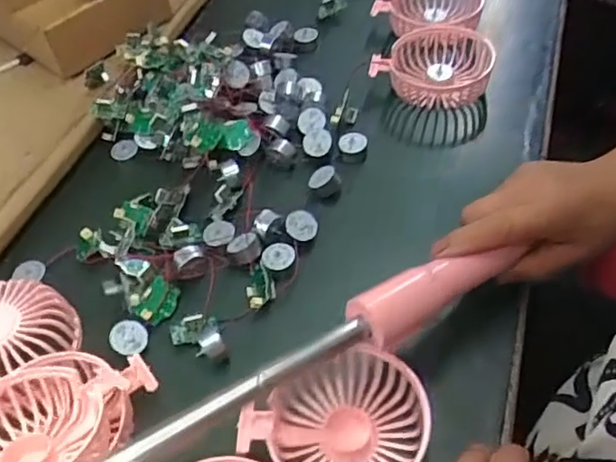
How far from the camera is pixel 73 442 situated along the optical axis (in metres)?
0.34

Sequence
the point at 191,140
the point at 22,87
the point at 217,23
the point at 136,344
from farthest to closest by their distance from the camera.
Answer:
1. the point at 217,23
2. the point at 22,87
3. the point at 191,140
4. the point at 136,344

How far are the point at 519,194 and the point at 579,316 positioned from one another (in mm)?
301

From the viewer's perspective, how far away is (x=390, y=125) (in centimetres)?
51.7

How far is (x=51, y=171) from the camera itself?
49.9 centimetres

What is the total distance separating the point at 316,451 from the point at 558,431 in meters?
0.18

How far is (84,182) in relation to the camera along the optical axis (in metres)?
0.51

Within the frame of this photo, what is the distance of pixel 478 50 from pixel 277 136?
0.608ft

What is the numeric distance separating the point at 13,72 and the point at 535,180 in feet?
1.63

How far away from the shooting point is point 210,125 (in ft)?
1.60

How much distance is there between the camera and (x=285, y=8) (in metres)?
0.74

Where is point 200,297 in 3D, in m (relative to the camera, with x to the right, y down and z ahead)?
(-0.079, 0.049, 0.441)

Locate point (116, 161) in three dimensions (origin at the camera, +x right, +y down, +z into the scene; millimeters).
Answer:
(-166, -61, 523)

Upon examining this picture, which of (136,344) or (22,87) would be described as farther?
(22,87)

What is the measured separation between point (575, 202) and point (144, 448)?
276mm

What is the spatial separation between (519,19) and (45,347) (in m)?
0.52

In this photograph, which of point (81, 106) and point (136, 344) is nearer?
point (136, 344)

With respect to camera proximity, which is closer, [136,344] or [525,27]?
[136,344]

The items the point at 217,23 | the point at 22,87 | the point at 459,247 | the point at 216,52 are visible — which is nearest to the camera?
the point at 459,247

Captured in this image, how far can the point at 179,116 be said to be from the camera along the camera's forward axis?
50.1cm

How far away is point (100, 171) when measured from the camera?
518 millimetres

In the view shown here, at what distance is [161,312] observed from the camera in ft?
1.39

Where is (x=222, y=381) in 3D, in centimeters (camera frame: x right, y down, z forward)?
(-5.6, 9.9, 39.7)
